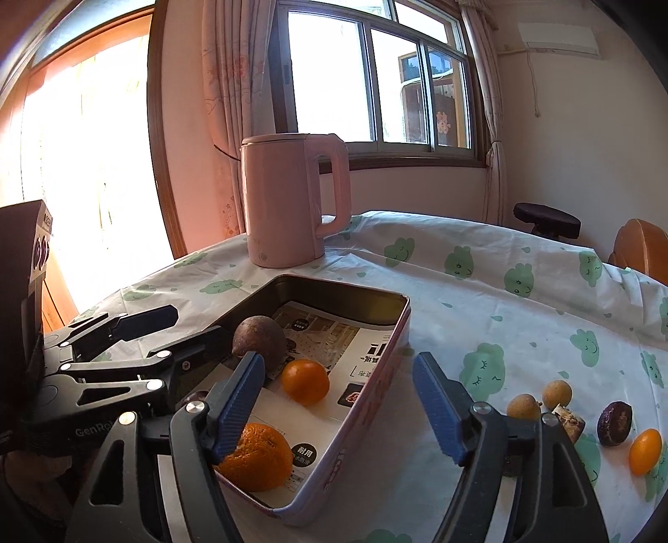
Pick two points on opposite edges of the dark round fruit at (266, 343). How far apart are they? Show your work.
Actual size ≈ 4.6 cm
Opposite edges: (236, 328), (286, 353)
Apparent size = √((286 − 236)² + (353 − 328)²) = 56 px
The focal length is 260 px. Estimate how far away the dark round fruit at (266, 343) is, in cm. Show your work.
Depth = focal length × actual size / apparent size = 260 × 4.6 / 56 = 21.4 cm
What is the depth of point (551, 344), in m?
0.19
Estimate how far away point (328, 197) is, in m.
1.21
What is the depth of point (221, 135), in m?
0.77
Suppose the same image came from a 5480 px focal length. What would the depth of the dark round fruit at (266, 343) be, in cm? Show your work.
Depth = focal length × actual size / apparent size = 5480 × 4.6 / 56 = 450.1 cm
